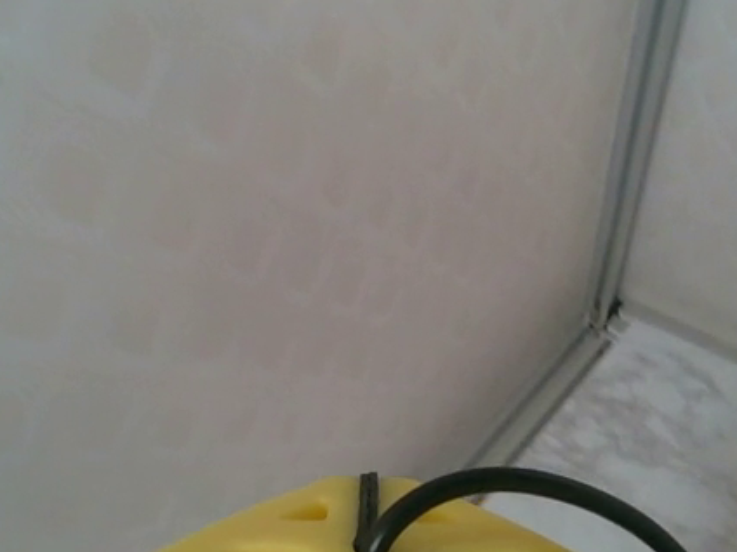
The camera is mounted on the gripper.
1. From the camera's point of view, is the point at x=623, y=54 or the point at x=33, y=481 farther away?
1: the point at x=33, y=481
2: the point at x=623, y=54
2
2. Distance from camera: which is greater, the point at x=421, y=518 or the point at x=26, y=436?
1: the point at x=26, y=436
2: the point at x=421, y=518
1
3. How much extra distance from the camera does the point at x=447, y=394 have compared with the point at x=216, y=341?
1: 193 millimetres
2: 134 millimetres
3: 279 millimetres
3
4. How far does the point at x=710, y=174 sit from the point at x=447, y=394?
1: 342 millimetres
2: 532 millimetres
1
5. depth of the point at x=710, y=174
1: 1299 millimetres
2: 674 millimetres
2
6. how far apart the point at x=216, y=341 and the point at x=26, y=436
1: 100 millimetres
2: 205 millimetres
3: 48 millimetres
1
